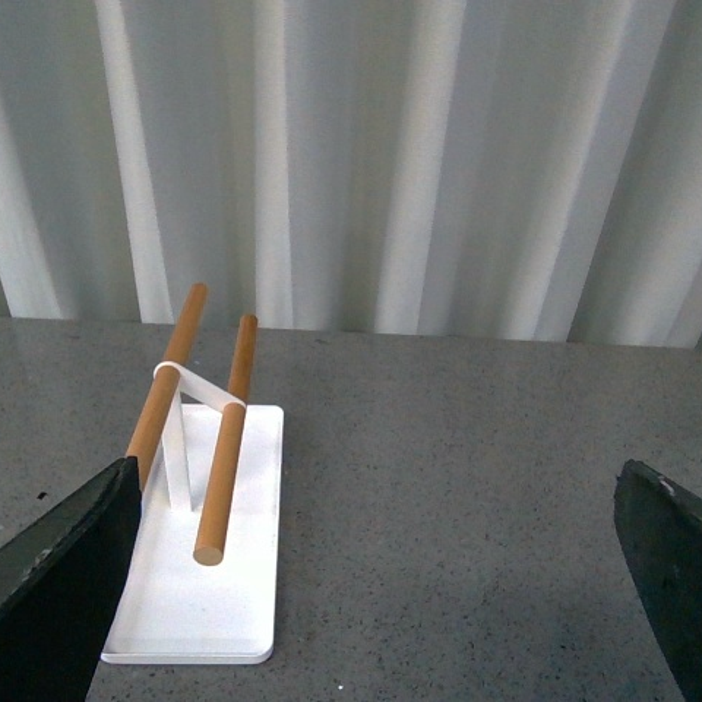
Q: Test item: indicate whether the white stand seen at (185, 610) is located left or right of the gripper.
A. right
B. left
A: B. left
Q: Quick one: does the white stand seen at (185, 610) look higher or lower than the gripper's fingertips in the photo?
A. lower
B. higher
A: A. lower
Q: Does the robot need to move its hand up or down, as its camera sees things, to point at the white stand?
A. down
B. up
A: A. down
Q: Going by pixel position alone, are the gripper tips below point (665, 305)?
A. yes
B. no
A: A. yes
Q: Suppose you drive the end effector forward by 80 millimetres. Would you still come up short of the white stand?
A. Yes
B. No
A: A. Yes
